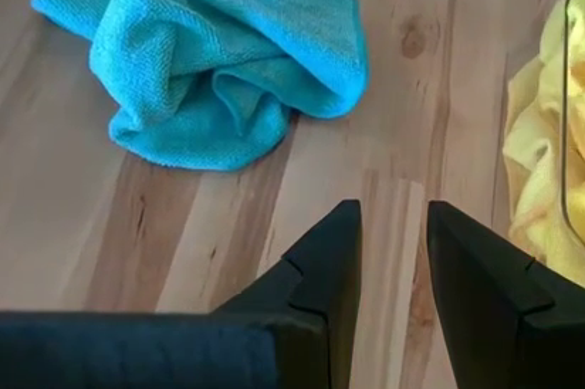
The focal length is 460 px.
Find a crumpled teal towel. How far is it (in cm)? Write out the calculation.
Position in the image: (206, 43)
Edges: (48, 17), (366, 70)
Apparent span = √((366 - 48)² + (70 - 17)²) = 322 px
Physical span ≈ 18.0 cm
Depth = focal length × physical span / apparent span = 460 × 18.0 / 322 = 25.7 cm
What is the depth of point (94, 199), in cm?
24.2
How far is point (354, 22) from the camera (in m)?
0.287
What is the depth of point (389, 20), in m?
0.342
